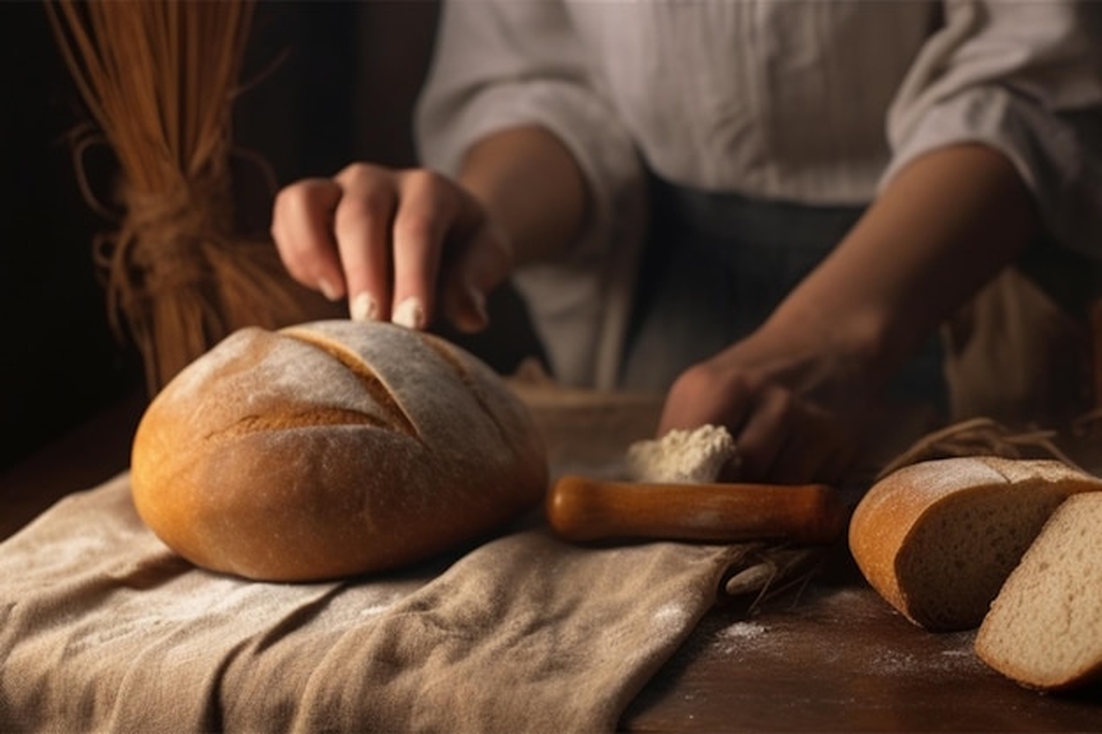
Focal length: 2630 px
If the loaf of bread at x=331, y=451 and the rolling pin were placed side by side, the bigger would be the loaf of bread.
The camera is separated from the rolling pin by 1.51 metres.
The picture puts the loaf of bread at x=331, y=451 at a depth of 1.46 metres.
